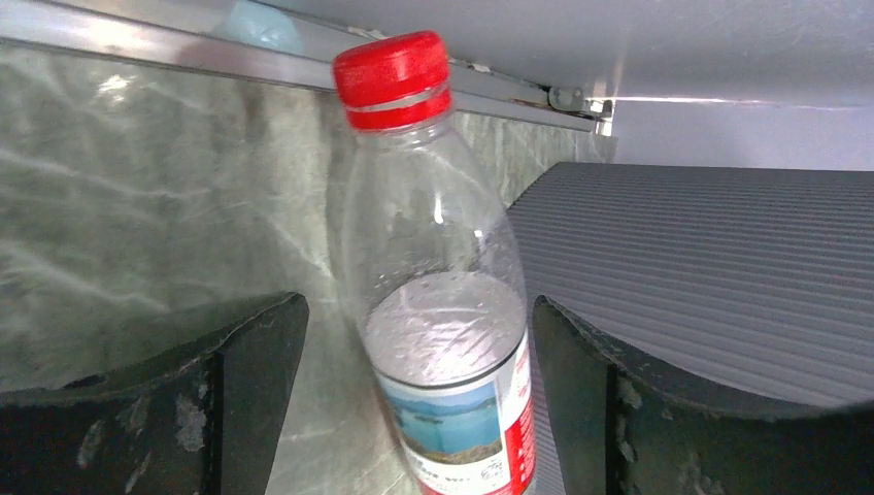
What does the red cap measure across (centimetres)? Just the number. 2.1
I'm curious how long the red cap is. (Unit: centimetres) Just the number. 3.1
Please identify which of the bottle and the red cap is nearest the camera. red cap
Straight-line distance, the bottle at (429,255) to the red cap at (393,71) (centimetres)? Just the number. 5.6
